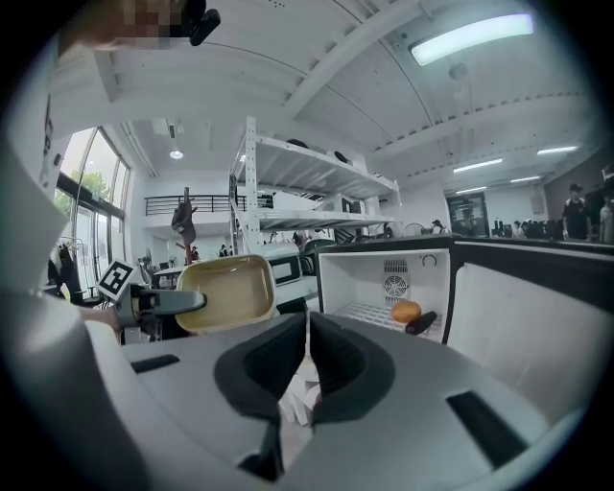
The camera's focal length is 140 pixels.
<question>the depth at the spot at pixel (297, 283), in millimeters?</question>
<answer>Estimated at 857 mm.</answer>
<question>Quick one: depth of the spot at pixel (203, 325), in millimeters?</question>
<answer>The camera is 172 mm from the spot at pixel (203, 325).</answer>
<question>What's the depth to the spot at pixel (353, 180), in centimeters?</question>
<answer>The spot at pixel (353, 180) sits about 135 cm away.</answer>
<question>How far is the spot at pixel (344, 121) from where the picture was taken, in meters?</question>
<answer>It's about 1.62 m away.</answer>
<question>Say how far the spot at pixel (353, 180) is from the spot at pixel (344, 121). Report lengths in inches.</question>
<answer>~43 in</answer>
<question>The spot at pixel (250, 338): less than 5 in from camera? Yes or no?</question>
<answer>Yes</answer>
